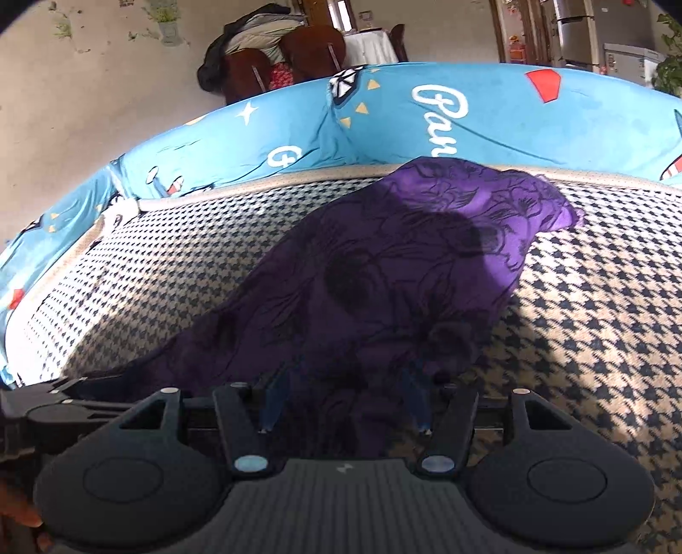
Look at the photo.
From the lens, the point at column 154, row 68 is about 111.9 centimeters away.
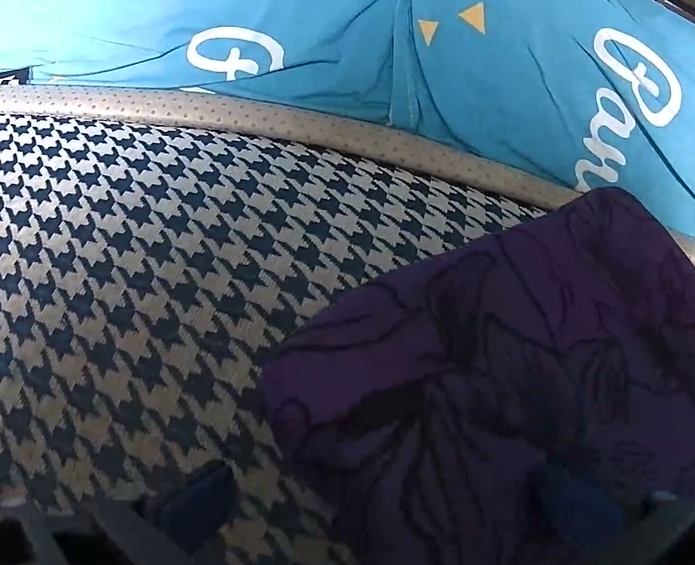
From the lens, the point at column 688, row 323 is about 22.5 centimeters away.
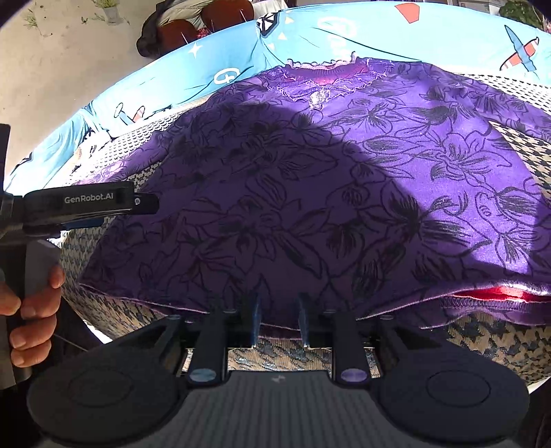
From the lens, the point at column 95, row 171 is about 50.8 centimeters away.
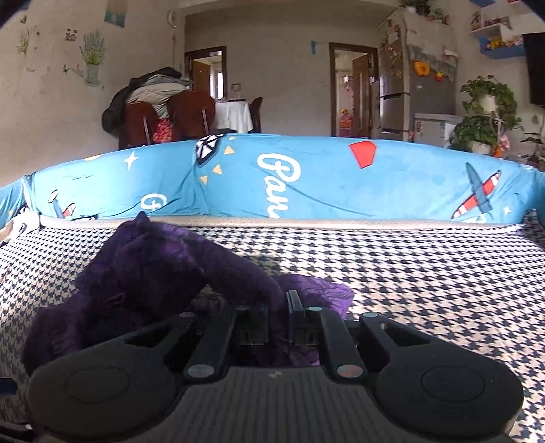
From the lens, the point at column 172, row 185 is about 51.6 centimeters away.
